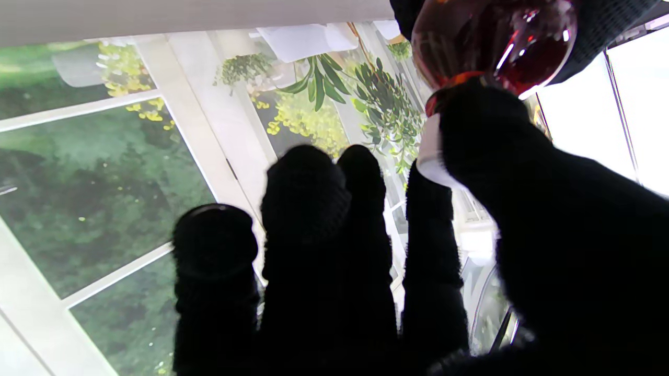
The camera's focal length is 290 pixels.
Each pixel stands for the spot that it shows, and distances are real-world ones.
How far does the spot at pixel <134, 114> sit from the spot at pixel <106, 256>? 7.6 inches
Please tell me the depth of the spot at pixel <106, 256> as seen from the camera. 14.1 inches
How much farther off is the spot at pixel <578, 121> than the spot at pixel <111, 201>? 66.3 inches
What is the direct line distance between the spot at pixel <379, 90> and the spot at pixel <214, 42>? 18.0 inches
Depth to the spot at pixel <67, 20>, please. 12.5 inches
